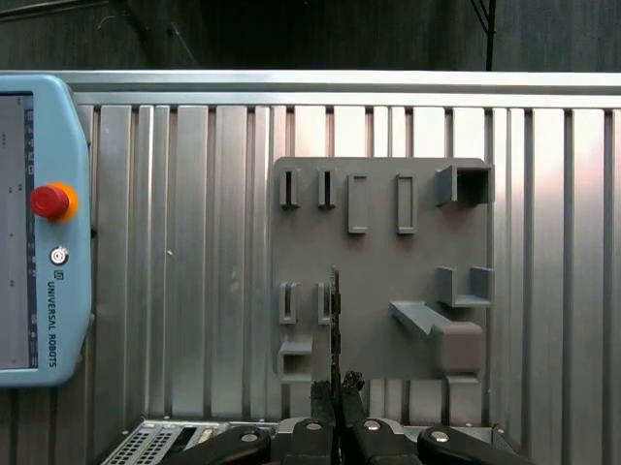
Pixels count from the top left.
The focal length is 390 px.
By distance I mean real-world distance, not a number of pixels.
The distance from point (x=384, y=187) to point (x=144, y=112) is 25.2 centimeters.
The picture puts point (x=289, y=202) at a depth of 36.1 centimeters.
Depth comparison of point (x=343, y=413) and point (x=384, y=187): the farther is point (x=384, y=187).
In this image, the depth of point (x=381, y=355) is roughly 37.5 centimeters.
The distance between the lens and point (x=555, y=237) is 37.8 centimeters.
